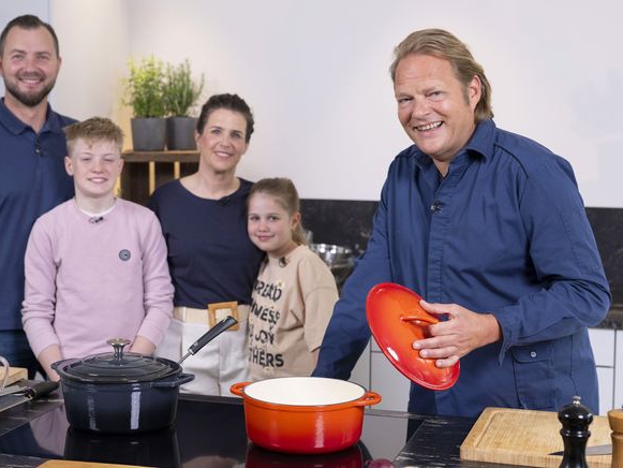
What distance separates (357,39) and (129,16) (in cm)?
96

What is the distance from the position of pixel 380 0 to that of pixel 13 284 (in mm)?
1816

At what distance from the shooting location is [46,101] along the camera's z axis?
117 inches

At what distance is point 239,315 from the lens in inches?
110

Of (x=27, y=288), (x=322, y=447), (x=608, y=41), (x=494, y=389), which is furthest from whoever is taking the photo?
(x=608, y=41)

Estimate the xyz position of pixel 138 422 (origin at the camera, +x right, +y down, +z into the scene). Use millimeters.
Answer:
(-304, 331, 1695)

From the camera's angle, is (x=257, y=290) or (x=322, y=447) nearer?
(x=322, y=447)

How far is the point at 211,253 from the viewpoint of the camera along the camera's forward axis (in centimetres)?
277

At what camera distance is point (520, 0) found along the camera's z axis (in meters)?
3.64

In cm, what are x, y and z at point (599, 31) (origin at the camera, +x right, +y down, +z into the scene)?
(105, -74, 358)

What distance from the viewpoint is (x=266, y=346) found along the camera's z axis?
8.99 ft

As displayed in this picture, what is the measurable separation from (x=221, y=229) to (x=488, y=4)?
152cm

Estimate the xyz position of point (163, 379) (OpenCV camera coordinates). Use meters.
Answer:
(-0.26, 0.26, 1.70)

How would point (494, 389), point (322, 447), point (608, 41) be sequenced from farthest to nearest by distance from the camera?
point (608, 41) → point (494, 389) → point (322, 447)

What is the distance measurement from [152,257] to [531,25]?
1.78 m

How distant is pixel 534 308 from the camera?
5.90ft

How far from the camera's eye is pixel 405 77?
6.40ft

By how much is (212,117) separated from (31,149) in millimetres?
557

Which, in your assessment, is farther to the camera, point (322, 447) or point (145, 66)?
point (145, 66)

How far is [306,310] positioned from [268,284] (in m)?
0.14

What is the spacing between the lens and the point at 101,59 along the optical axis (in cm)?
373

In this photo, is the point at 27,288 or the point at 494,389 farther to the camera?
the point at 27,288

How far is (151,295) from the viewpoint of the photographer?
2673 mm
